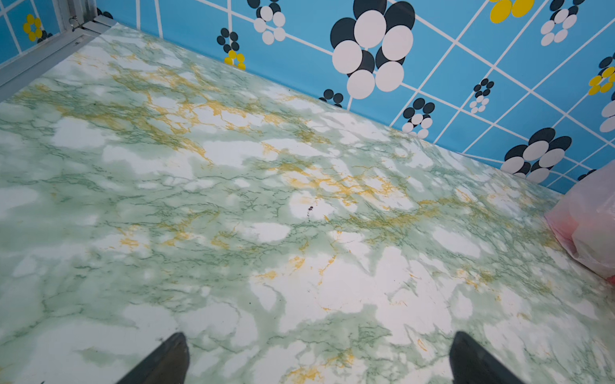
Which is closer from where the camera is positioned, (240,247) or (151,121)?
(240,247)

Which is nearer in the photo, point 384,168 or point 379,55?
point 384,168

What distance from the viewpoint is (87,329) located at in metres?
0.186

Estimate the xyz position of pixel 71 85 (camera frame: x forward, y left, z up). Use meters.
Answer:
(0.311, 0.265, 0.112)

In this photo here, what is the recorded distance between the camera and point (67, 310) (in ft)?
0.618

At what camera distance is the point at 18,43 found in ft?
1.219

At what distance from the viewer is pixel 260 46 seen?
0.480m

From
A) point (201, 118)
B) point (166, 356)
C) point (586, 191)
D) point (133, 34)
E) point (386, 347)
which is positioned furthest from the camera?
point (586, 191)

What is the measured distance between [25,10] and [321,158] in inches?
17.10

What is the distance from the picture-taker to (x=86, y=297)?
196 mm

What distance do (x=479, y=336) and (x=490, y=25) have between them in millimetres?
469

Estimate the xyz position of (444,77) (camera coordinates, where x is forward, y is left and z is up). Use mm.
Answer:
(512, -269, 210)

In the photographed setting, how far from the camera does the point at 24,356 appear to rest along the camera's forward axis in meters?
0.169

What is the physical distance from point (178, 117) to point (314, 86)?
0.277 m

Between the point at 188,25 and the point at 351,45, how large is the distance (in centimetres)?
28.2

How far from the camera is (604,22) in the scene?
0.439 m

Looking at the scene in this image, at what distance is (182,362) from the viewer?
0.091 meters

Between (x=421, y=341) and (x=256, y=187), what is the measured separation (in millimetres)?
233

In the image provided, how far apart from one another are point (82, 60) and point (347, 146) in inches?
14.47

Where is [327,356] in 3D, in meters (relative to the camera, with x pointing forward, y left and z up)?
(0.226, -0.018, -0.130)

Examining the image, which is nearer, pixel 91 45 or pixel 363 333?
pixel 363 333

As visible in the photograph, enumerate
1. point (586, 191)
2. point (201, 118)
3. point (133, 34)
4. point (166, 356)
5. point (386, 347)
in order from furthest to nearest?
point (586, 191) > point (133, 34) > point (201, 118) > point (386, 347) > point (166, 356)

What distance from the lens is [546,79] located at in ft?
1.674
